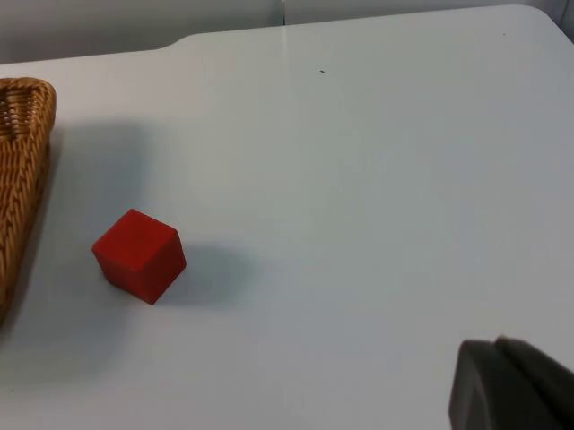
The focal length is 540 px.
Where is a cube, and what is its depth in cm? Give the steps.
Position in the image: (139, 255)
Edges: (110, 228), (173, 282)
Size in the image = √((173 − 110)² + (282 − 228)²) = 83 px
True size ≈ 6.9 cm
Depth = focal length × true size / size in the image = 540 × 6.9 / 83 = 44.9 cm
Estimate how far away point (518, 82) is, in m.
0.650
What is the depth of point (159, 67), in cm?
69.8
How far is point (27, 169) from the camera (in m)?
0.499
